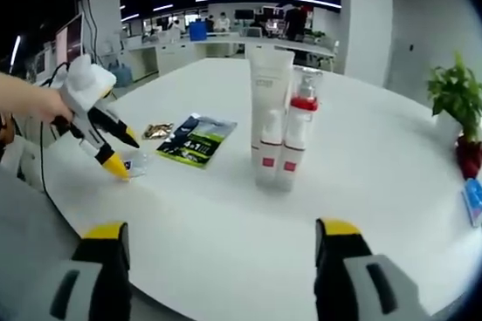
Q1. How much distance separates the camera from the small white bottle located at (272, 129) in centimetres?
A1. Somewhere near 21.0 centimeters.

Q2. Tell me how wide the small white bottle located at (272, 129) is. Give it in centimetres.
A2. Best guess: 2.9 centimeters.

